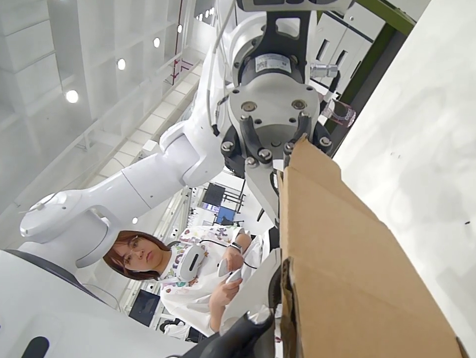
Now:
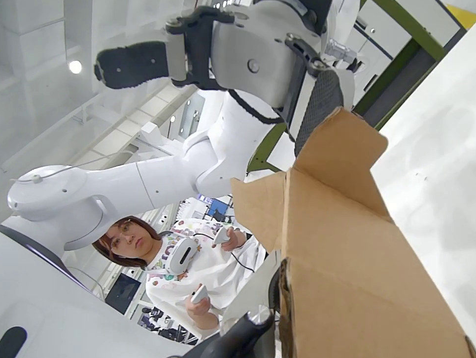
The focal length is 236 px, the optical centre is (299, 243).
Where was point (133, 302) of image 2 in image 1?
[156, 316]
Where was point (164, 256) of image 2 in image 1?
[174, 265]
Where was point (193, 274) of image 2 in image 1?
[203, 279]
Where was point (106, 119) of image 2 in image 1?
[108, 143]
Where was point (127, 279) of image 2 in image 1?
[147, 295]
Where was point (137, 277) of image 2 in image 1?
[156, 291]
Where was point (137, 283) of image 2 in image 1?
[157, 297]
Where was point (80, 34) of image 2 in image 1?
[72, 64]
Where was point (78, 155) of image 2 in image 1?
[86, 181]
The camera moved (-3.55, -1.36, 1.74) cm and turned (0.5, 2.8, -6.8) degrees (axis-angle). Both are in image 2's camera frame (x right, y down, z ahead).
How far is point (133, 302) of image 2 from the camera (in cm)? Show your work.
In image 1: (156, 316)
Lens distortion: too large to triangulate
Estimated depth ≈ 400.5 cm
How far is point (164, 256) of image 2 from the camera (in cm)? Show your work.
In image 1: (174, 265)
Lens distortion: small
With the camera's turn undone = (174, 265) rotated by (-0.5, -2.8, 6.8) degrees = (157, 252)
Disparity in x = 157 − 164 = -7 px, too small to triangulate
Estimated depth ≈ 87.9 cm
